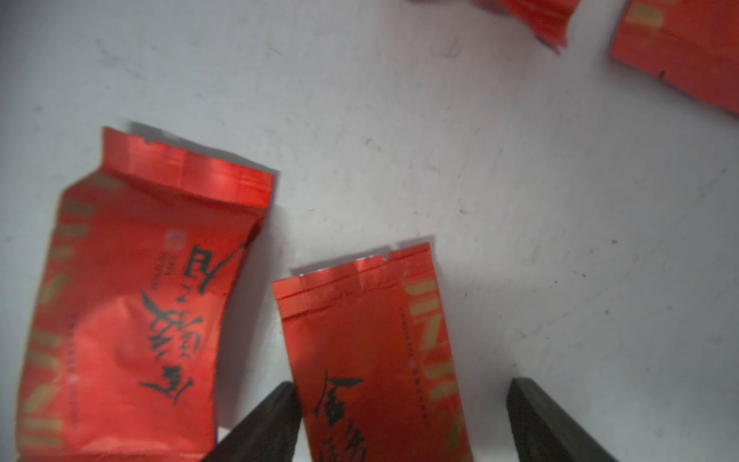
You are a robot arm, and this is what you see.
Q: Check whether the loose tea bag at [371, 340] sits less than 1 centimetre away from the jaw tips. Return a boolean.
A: false
